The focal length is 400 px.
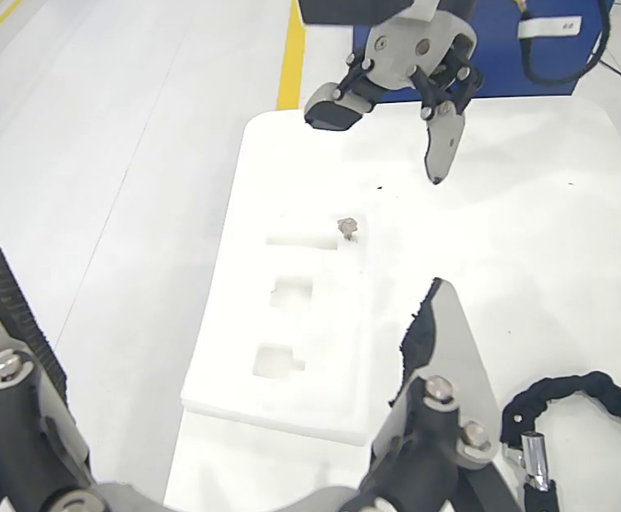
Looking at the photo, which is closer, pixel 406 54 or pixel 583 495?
pixel 406 54

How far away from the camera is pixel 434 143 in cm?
30.9

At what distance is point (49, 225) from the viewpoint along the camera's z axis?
4.653ft

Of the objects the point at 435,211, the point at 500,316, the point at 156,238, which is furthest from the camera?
the point at 156,238

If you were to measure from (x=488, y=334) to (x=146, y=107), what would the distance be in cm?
184.3

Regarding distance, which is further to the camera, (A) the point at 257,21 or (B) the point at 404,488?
(A) the point at 257,21

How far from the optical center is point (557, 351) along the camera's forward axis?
1.596 ft

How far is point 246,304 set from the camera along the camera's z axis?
49.0 centimetres

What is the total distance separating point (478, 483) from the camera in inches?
3.26

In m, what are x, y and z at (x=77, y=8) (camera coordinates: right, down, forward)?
(-1.676, -1.836, 2.584)

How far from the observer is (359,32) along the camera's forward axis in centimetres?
73.3

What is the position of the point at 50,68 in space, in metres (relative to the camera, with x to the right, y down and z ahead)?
(-1.569, -1.167, 2.135)

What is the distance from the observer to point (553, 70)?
2.556 feet

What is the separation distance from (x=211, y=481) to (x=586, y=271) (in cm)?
51.0

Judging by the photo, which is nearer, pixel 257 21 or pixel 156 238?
pixel 156 238

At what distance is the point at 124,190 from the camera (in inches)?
59.13

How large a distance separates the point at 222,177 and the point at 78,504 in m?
1.53

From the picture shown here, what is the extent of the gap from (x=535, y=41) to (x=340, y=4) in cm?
65.0

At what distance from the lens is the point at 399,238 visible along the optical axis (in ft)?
1.91

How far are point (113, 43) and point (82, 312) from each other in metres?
1.86

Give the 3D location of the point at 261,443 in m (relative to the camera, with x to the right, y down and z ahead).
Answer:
(-0.052, 0.203, 0.421)

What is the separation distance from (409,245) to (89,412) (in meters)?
0.99

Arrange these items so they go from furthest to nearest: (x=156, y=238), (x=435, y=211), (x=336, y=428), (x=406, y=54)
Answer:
1. (x=156, y=238)
2. (x=435, y=211)
3. (x=336, y=428)
4. (x=406, y=54)
